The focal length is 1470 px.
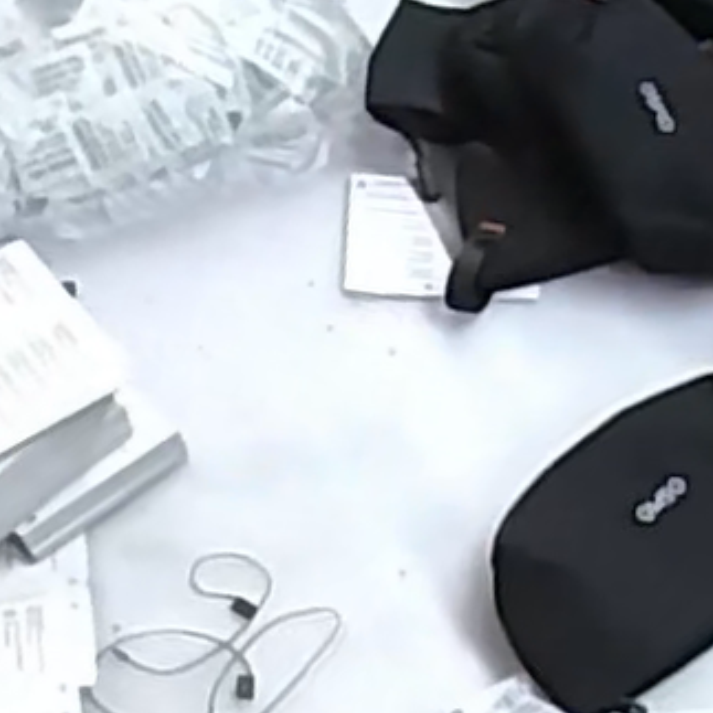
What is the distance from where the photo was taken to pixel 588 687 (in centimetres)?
61.6

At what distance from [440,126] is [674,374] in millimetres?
212

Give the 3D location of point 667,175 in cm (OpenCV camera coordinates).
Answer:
(16.1, -9.4, 78.0)

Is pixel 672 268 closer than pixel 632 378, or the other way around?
pixel 632 378

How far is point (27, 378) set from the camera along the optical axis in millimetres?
653

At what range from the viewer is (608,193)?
0.788 m

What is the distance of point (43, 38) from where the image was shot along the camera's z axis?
2.539ft

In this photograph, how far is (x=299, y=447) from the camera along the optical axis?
0.697 m

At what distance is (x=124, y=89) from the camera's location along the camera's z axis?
2.549ft

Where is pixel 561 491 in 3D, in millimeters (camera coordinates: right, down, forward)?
(92, 60, 665)

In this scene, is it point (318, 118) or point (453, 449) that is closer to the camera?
point (453, 449)

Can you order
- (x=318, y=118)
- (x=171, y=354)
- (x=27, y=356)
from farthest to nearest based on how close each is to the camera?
(x=318, y=118) > (x=171, y=354) > (x=27, y=356)

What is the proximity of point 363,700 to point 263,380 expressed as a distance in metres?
0.180

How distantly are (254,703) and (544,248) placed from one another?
0.304 meters

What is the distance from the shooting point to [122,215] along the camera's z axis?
77.6 centimetres

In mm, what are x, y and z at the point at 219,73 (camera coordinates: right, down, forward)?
(-74, -153, 797)

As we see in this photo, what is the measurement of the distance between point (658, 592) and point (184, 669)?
207 millimetres

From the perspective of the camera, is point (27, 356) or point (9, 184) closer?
point (27, 356)

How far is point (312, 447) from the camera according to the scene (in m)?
0.697

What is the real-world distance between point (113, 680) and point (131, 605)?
39 millimetres

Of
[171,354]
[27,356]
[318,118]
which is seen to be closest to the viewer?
[27,356]

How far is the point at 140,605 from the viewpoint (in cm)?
64.7

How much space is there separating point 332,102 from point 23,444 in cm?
30.1
